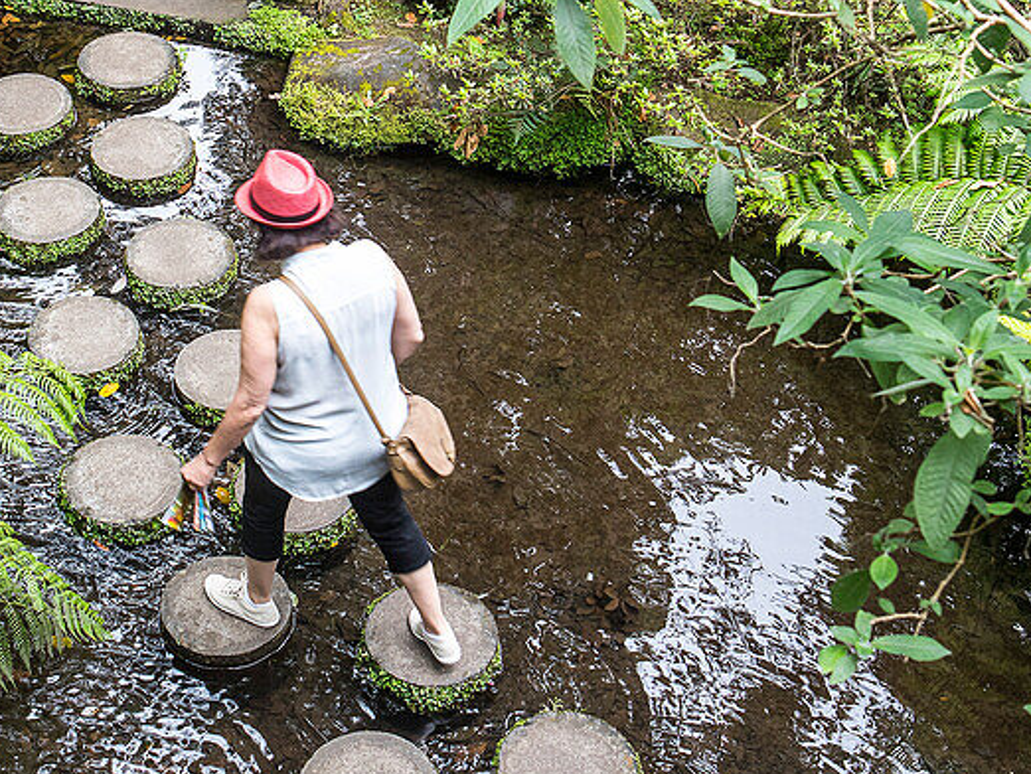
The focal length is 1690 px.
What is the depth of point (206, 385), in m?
5.520
